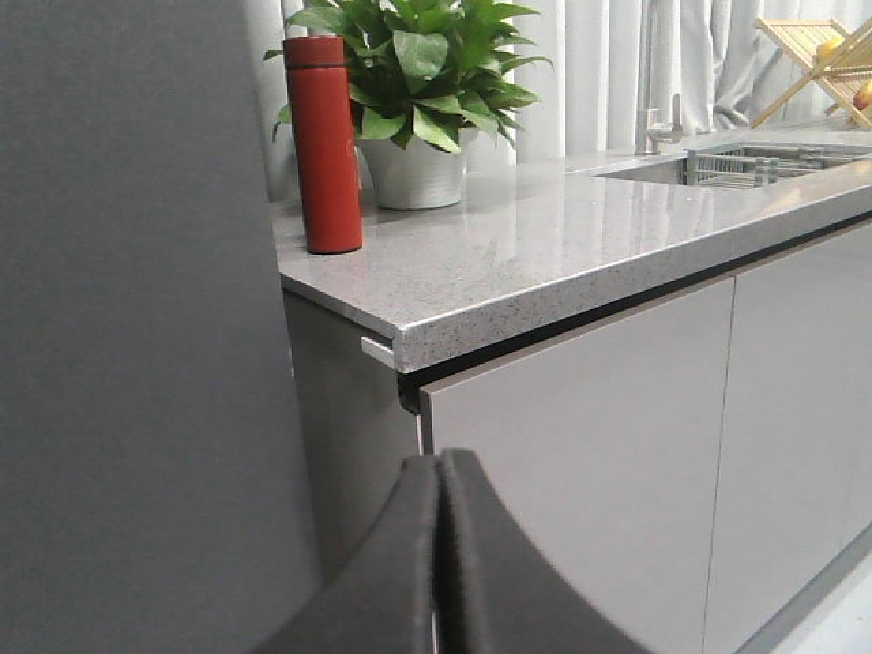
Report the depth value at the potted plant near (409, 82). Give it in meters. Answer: 0.920 m
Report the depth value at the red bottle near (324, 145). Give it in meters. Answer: 0.775 m
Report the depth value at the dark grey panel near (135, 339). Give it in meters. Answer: 0.477 m
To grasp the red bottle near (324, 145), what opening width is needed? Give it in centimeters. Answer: 6.7 cm
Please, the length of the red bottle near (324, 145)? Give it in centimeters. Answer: 24.7 cm
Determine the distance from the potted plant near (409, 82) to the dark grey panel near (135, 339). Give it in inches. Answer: 22.9 in
